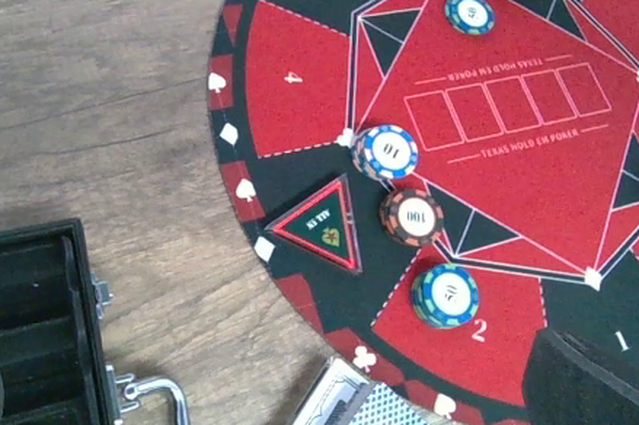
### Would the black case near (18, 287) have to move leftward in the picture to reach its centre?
no

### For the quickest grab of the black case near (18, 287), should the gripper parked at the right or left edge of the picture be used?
left

